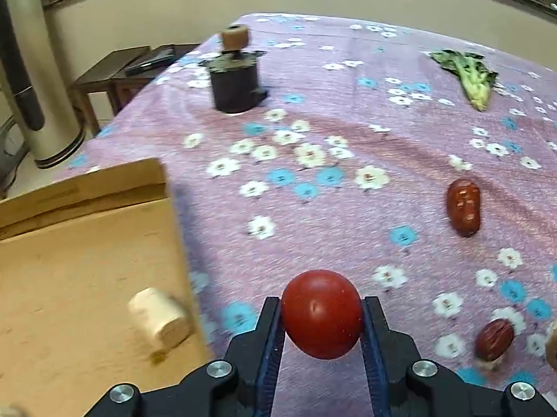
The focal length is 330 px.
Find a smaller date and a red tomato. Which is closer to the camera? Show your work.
Smaller date: at (494, 339), depth ≈ 17.2 cm
Red tomato: at (321, 321), depth ≈ 10.3 cm
Compare the depths: 10.3 < 17.2
Closer: red tomato
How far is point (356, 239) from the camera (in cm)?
23.8
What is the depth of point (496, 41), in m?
1.043
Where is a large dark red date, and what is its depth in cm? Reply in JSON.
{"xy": [463, 208], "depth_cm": 23.5}
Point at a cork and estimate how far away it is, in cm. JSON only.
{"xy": [235, 38], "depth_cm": 29.9}
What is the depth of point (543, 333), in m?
0.189
